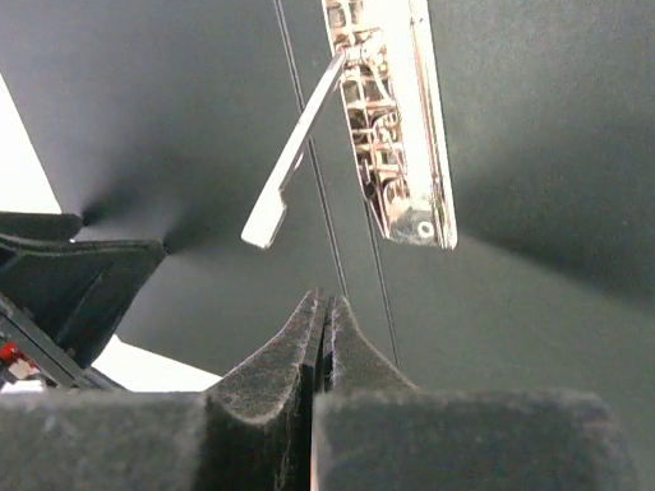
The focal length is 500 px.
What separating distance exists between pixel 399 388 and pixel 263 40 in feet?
0.48

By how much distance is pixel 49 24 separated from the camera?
26.1cm

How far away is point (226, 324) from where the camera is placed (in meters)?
0.28

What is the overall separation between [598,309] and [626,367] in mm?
22

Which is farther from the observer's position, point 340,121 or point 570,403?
point 340,121

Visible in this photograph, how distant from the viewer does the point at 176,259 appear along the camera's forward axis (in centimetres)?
28.6

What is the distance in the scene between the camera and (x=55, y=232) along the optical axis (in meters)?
0.33

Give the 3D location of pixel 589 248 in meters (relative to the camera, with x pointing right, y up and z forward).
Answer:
(0.077, -0.001, 0.144)

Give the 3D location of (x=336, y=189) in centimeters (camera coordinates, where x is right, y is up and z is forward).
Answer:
(0.4, 2.2, 19.3)

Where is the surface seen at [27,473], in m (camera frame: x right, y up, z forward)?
(-0.018, -0.014, 0.031)

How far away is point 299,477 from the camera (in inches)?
3.15

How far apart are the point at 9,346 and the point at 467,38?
23.5 cm

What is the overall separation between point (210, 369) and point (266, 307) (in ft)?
0.30

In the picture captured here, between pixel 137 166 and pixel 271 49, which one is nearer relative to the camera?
pixel 271 49

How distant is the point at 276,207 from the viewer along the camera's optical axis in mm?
144

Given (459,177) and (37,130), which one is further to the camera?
(37,130)

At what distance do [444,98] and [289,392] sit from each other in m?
0.11

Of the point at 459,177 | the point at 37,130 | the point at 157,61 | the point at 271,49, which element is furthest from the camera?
the point at 37,130

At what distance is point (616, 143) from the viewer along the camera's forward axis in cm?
12.8

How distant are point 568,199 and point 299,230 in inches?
4.33

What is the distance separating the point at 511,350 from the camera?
176 mm

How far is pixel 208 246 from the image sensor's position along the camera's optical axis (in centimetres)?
26.1

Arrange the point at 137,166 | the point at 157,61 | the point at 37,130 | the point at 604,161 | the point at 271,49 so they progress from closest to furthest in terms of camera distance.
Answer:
the point at 604,161, the point at 271,49, the point at 157,61, the point at 137,166, the point at 37,130
